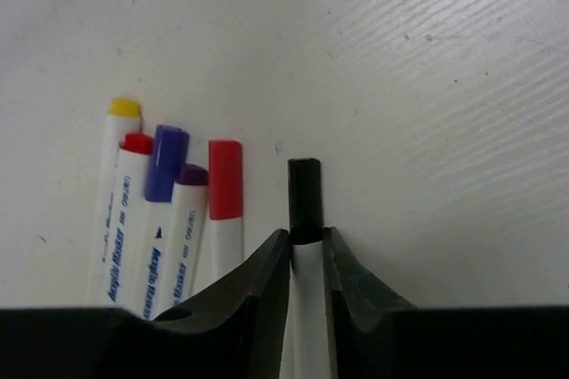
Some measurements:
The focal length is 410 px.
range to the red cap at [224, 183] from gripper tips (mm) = 37
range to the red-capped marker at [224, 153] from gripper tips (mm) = 44
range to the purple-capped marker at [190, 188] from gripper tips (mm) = 50
